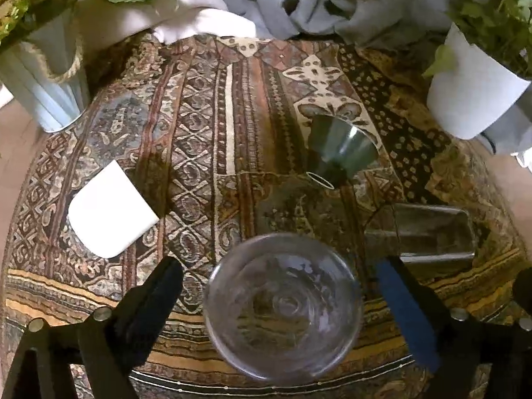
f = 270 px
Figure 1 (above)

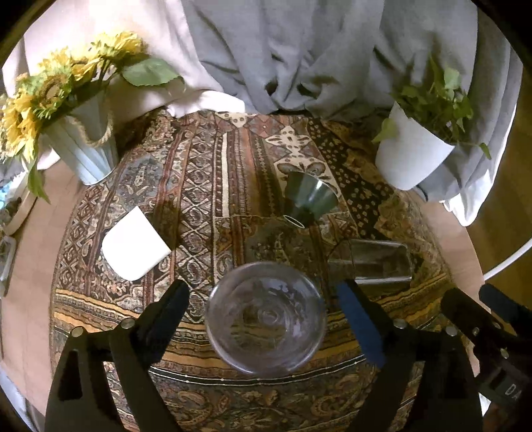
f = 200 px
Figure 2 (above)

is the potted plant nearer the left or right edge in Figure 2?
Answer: right
